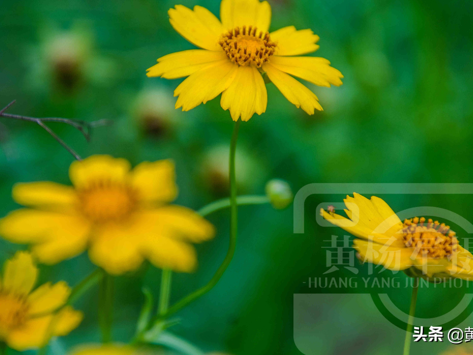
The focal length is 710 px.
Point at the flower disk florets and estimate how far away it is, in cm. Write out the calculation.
Position in the image: (247, 46)
Edges: (219, 40), (274, 51)
Size in the image = √((274 − 219)² + (51 − 40)²) = 56 px
True size ≈ 1.5 cm
Depth = focal length × true size ÷ size in the image = 710 × 1.5 ÷ 56 = 19.0 cm
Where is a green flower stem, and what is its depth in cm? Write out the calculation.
Position in the image: (233, 236)
Edges: (164, 318), (238, 119)
Size in the image = √((238 − 164)² + (318 − 119)²) = 212 px
True size ≈ 4.9 cm
Depth = focal length × true size ÷ size in the image = 710 × 4.9 ÷ 212 = 16.4 cm
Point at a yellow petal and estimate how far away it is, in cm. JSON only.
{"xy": [46, 233], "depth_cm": 15.2}
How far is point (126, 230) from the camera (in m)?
0.16
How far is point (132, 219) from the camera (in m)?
0.16
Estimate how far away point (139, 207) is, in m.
0.17
